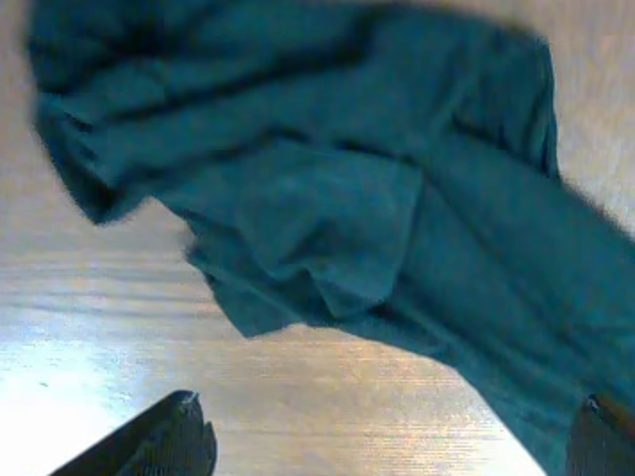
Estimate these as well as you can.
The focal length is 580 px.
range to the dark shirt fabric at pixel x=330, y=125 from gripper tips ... 7.7 in.
